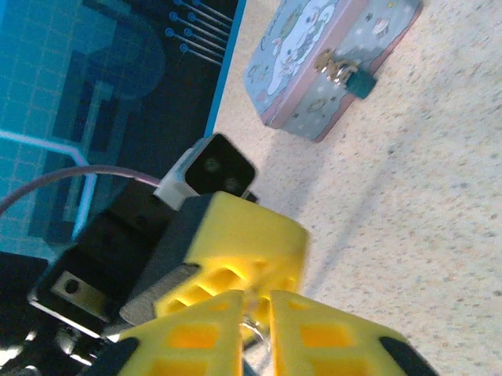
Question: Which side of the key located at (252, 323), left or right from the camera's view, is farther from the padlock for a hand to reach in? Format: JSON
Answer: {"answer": "left"}

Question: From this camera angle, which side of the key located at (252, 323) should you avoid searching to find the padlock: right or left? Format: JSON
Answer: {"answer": "left"}

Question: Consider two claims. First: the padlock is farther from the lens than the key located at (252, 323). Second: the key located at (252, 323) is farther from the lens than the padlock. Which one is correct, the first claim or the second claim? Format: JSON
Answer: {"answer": "the first claim"}

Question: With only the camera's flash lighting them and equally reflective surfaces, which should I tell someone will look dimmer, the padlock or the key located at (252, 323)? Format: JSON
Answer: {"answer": "the padlock"}

